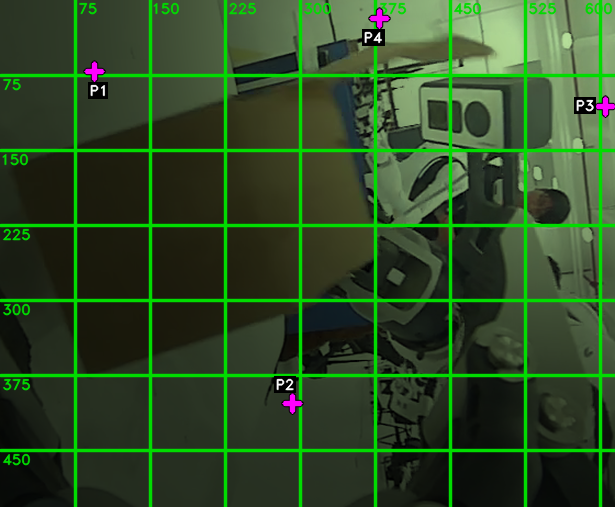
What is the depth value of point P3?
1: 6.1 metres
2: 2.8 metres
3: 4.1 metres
1
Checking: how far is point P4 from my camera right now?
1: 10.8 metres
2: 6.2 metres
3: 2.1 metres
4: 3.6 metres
2
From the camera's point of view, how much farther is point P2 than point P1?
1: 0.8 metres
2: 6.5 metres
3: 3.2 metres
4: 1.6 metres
3
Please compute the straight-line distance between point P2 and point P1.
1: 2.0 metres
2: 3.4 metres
2
